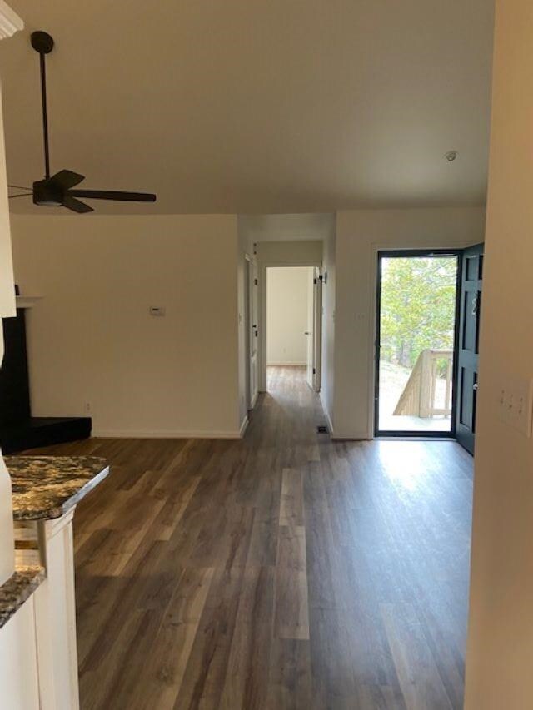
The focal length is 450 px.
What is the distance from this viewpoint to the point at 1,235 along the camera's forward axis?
819mm

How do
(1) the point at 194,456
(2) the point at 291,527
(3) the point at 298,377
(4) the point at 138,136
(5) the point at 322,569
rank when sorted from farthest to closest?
(3) the point at 298,377
(1) the point at 194,456
(4) the point at 138,136
(2) the point at 291,527
(5) the point at 322,569

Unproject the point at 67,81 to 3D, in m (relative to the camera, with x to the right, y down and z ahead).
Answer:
(-1.34, -1.84, 3.05)

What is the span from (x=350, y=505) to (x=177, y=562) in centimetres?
131

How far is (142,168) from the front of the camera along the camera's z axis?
3.91m

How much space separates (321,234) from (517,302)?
5412 mm

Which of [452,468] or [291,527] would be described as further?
[452,468]

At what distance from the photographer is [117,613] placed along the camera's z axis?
6.92 ft

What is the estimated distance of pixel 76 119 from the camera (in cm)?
337

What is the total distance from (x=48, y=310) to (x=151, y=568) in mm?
3289

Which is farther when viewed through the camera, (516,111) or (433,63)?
(433,63)

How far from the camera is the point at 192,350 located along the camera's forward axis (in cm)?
482

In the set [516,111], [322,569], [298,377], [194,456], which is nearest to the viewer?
[516,111]

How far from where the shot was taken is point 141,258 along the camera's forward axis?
473cm

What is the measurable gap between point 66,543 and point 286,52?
2919 millimetres

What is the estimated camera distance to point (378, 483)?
12.0ft

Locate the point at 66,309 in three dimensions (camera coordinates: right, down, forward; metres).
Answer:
(-2.12, -0.48, 4.79)

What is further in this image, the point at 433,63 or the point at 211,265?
the point at 211,265

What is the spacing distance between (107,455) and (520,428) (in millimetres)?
4000

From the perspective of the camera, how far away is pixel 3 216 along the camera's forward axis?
2.74 ft

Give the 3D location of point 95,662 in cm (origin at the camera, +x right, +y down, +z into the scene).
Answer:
(-69, 123, 182)

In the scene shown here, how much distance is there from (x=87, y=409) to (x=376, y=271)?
3.38 metres

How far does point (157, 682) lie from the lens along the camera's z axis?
1.73 m
